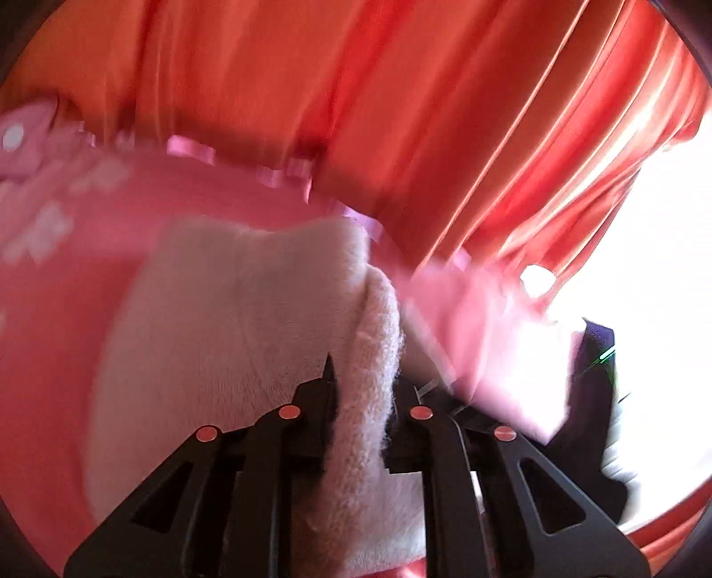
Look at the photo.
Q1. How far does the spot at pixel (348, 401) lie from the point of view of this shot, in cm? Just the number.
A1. 7.9

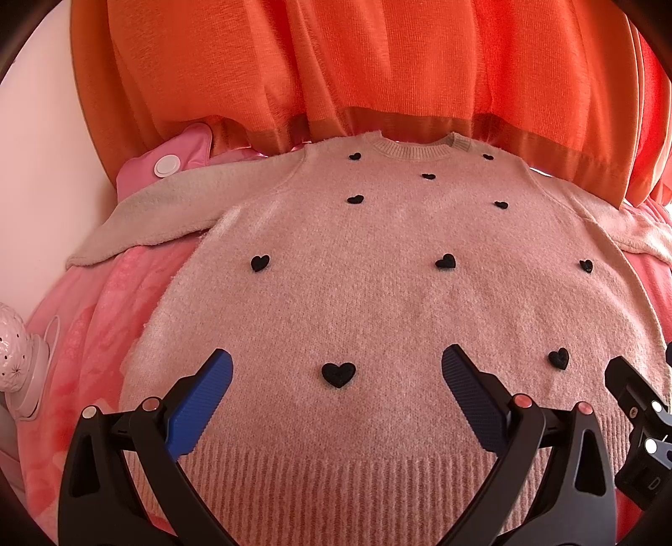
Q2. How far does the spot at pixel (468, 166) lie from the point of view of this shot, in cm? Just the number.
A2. 33.0

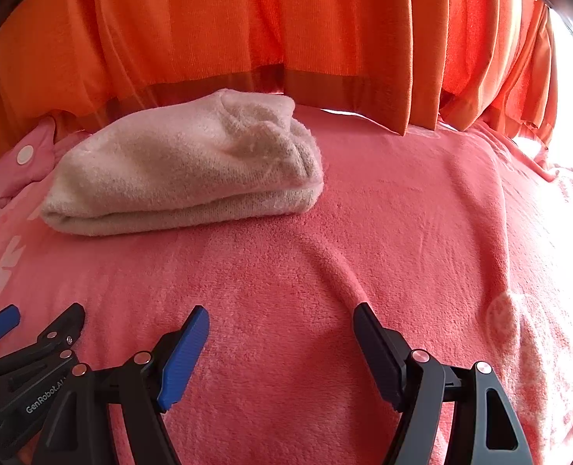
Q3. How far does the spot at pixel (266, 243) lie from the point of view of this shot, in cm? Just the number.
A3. 17.6

